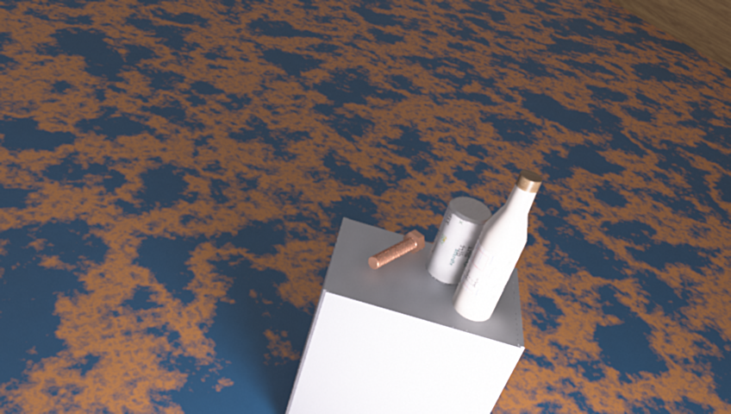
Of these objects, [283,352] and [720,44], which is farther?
[720,44]

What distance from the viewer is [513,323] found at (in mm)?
1058

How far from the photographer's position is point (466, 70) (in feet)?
8.932

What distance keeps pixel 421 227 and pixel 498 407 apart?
0.544m

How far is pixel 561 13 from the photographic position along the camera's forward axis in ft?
12.421

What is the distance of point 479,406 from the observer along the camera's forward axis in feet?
3.553

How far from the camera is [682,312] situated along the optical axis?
174.8cm

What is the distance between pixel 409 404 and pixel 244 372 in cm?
30.8

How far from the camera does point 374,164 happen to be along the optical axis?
194.8 cm

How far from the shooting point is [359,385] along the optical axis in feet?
3.580

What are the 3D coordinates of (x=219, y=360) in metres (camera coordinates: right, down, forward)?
(-0.251, 0.264, 1.243)

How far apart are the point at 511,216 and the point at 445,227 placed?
0.411ft

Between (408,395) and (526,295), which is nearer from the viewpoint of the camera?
(408,395)

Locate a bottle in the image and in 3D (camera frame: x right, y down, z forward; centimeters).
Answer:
(496,252), at (17.7, 6.1, 97.4)

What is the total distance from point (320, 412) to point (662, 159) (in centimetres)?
182.3

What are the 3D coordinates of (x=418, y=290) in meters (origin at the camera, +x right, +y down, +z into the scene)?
(0.078, 0.122, 1.062)

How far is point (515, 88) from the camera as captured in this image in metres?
2.702

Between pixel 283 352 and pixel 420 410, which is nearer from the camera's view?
pixel 420 410
